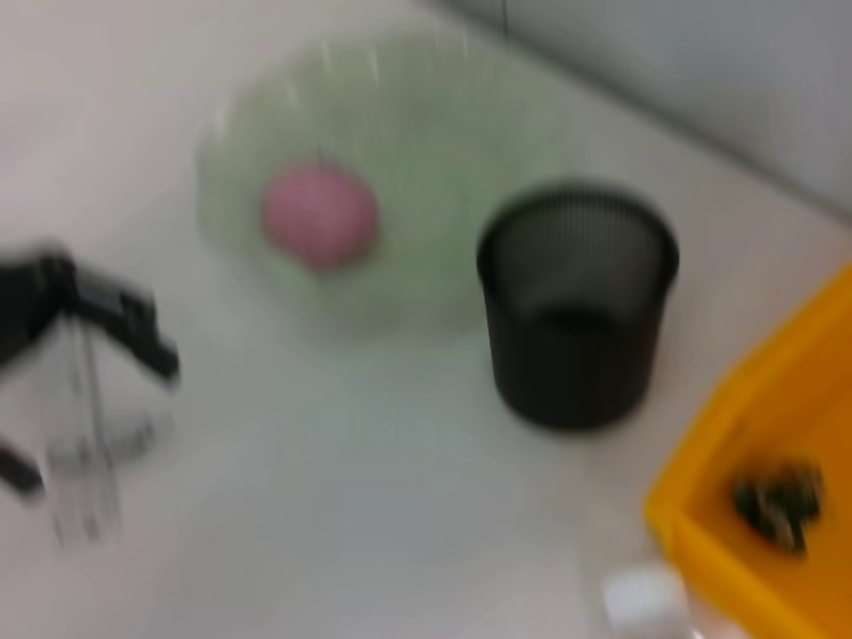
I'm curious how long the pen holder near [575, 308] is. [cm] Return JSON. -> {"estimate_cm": 11.6}
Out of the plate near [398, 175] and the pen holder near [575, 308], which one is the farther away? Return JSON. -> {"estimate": "plate"}
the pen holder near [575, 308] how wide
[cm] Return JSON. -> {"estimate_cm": 7.6}
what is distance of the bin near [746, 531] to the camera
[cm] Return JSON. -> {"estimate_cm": 35.1}
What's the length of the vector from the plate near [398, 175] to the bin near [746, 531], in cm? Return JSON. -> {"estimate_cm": 29.5}
